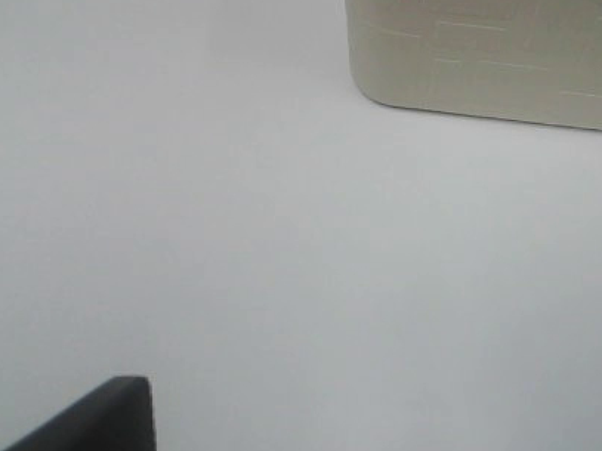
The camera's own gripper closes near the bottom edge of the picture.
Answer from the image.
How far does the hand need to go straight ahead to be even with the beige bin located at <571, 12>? 294 mm.
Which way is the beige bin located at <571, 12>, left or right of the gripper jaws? Right.
